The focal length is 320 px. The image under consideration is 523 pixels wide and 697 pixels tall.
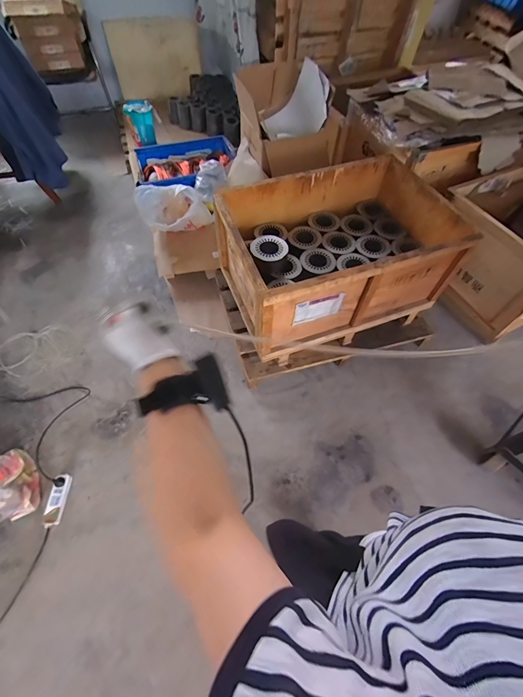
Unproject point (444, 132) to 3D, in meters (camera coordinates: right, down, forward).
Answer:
(1.046, -1.232, 1.823)

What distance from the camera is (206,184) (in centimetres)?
204.6

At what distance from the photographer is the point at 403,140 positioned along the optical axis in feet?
5.518

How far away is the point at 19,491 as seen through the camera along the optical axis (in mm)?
1243

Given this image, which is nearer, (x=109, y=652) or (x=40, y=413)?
(x=109, y=652)

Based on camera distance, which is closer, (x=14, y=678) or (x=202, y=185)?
(x=14, y=678)

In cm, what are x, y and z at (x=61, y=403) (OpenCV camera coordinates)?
(-96.9, 26.9, 154.7)

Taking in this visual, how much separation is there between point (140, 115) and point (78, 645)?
2969 millimetres

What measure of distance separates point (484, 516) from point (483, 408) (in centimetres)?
178.8

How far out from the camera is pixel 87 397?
1.601 meters

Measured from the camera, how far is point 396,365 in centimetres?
180.3

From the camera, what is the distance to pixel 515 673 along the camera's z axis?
0.490 feet

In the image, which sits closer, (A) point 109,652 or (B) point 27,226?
(A) point 109,652

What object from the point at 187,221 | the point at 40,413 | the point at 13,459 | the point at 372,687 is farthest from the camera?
the point at 187,221

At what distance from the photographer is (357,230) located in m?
1.640

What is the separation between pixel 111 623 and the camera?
1133 millimetres

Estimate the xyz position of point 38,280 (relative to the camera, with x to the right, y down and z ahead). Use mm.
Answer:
(-1347, -412, 1929)

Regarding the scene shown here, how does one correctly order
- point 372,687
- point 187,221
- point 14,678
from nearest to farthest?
point 372,687 < point 14,678 < point 187,221

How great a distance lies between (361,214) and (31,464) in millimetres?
1955

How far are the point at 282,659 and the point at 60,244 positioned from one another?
245.2 cm

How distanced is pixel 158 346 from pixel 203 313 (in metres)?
1.480

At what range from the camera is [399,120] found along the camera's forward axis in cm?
167.2

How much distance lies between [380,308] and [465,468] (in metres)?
0.847
